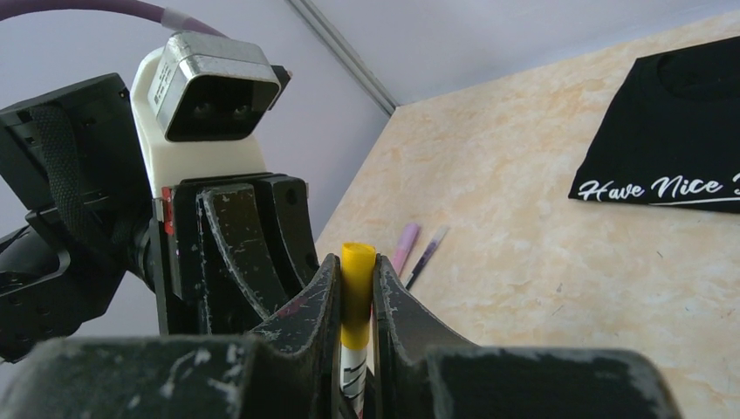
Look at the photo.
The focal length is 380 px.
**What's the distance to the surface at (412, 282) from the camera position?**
about 509 mm

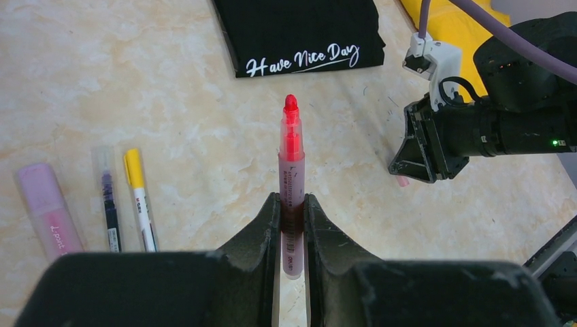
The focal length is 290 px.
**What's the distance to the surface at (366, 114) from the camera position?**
about 449 mm

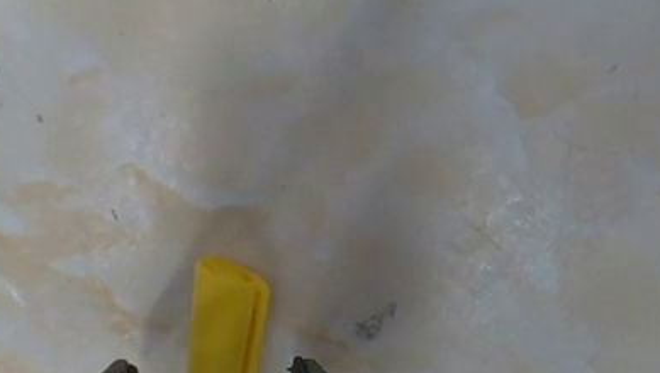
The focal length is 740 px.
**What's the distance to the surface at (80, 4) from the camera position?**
about 131 mm

